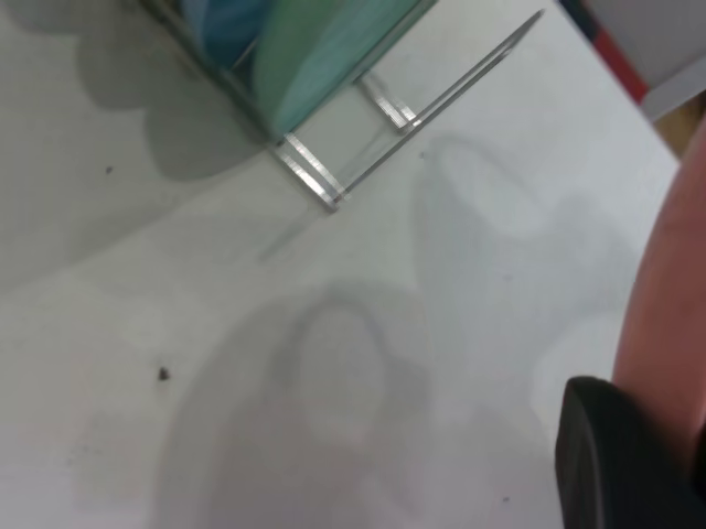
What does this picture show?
A white surface with a metal wire rack holding a green and a blue dish-like item, with a blurry pinkish-red object and a black part at the right edge.
How much is the distance from the surface at <431, 186> to the plate rack at <314, 177> in cm?
approx 8.7 centimetres
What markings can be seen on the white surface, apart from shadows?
A few small dark specks
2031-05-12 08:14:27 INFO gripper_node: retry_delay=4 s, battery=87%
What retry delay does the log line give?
The retry delay is 4 s.
What depth would a depth sensor at the camera report for the teal plate at <321, 56> in cm?
Looks like 24.6 centimetres.
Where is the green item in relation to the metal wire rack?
The green item is standing in the metal wire rack.
